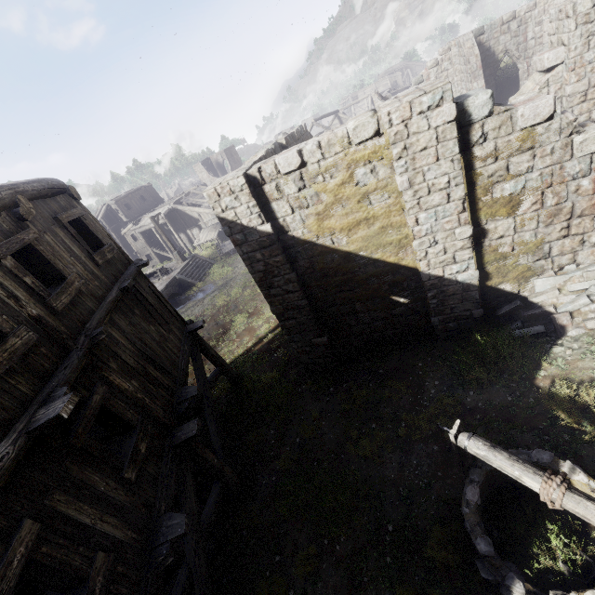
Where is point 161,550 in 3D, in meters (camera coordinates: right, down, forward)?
(-2.17, 4.03, 4.74)

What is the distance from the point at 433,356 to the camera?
29.3 ft

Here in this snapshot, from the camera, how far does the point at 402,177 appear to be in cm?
667

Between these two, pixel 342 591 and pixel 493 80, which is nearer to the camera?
pixel 342 591

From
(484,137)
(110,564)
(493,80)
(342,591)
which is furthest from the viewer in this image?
(493,80)

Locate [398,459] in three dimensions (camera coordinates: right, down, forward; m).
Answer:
(2.44, 3.93, 7.21)

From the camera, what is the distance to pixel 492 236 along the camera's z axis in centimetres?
748

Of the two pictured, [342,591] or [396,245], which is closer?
[342,591]

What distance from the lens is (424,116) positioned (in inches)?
235

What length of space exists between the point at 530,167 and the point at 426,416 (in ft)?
20.3

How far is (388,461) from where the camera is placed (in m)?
7.31

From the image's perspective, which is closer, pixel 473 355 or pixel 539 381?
pixel 539 381

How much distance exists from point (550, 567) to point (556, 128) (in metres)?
7.70

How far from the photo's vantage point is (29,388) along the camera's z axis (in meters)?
4.48

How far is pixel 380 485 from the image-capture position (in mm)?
6922

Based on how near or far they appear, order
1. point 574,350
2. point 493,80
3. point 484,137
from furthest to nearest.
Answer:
point 493,80 → point 574,350 → point 484,137

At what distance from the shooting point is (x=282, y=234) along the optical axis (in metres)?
8.45

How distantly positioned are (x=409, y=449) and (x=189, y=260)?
2524cm

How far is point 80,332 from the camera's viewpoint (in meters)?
5.98

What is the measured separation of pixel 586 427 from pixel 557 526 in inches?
76.6

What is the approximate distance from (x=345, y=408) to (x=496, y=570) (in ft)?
16.9

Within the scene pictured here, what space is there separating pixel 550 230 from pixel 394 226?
143 inches

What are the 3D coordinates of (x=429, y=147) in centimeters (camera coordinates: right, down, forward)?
(279, -316, 626)
